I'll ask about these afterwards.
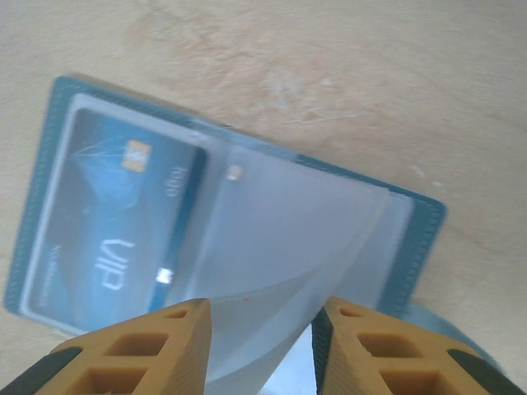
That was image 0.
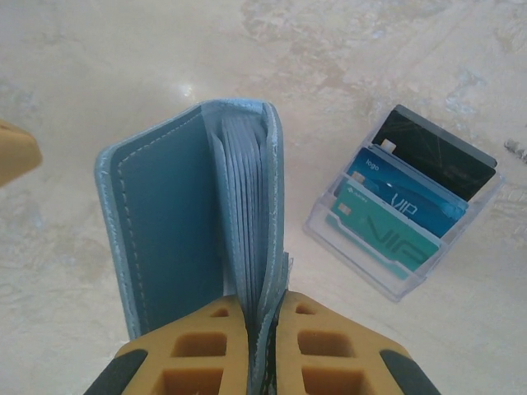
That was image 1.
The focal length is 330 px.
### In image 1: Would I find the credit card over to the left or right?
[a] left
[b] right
b

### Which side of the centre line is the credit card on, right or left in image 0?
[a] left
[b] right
a

